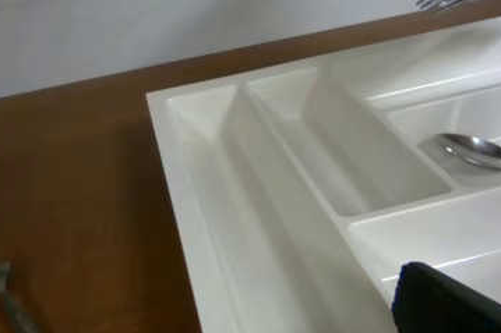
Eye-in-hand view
### Pushing the metal spoon near <482, 153> leftward: does that bring it nearer the image centre?
yes

### Seen from the wrist camera, should the robot steer its gripper right or left to approach the utensil near <25, 329>?
left

### Which image direction, left or right, takes a centred tool toward the metal spoon near <482, 153>?
right

### In the camera's view, which way, right or left, should the utensil near <25, 329> be pushed to move it away from the gripper?
left

